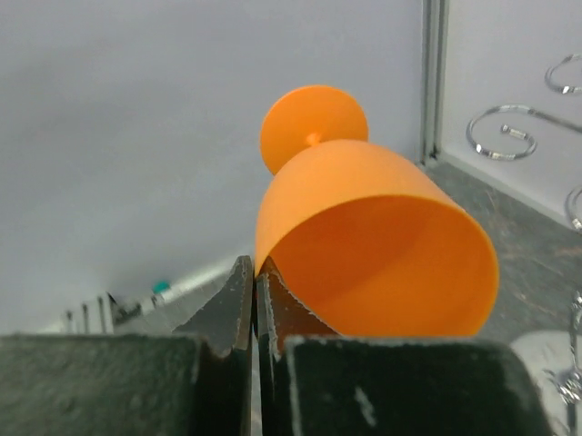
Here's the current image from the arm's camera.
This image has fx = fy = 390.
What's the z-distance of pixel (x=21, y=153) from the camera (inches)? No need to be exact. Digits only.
20

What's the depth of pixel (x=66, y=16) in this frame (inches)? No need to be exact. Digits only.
18

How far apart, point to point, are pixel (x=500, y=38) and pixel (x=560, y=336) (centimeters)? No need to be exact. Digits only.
44

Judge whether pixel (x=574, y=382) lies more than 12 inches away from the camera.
Yes.

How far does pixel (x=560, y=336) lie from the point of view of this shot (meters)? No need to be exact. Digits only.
0.49

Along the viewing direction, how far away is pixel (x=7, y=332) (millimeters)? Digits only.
649

